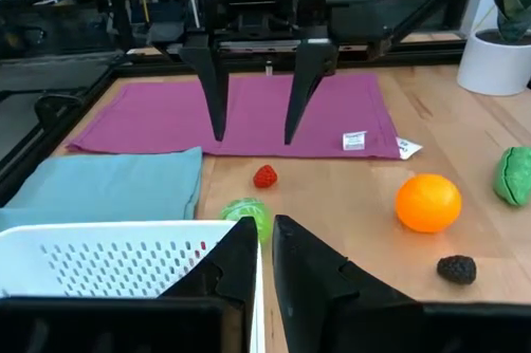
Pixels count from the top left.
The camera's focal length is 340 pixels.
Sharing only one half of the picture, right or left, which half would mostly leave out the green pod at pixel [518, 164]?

Left.

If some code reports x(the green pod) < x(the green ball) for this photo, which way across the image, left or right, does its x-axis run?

Left.

